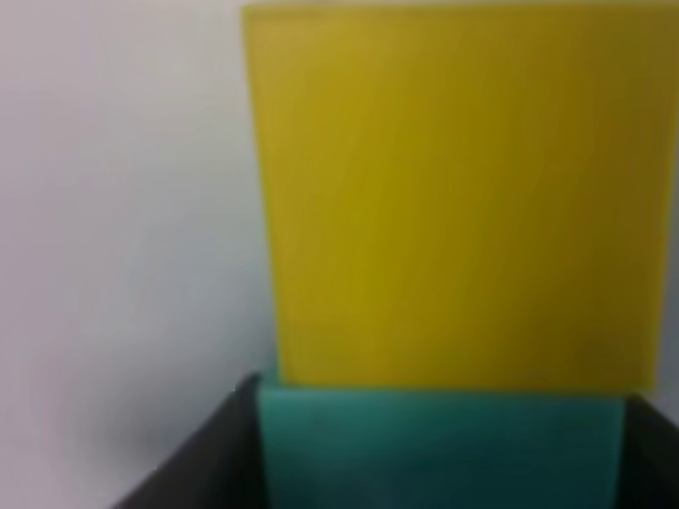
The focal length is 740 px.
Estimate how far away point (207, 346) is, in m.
0.13
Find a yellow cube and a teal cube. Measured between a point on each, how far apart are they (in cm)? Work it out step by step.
Yellow cube: at (466, 177), depth ≈ 8.4 cm
Teal cube: at (441, 448), depth ≈ 9.7 cm
Offset across the image ≈ 3.4 cm
Depth offset = 9.7 - 8.4 = 1.3 cm
Total distance = √(offset across the image² + depth offset²) = √(3.4² + 1.3²) = 3.6 cm
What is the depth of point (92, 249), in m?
0.13
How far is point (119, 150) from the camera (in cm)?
12.1
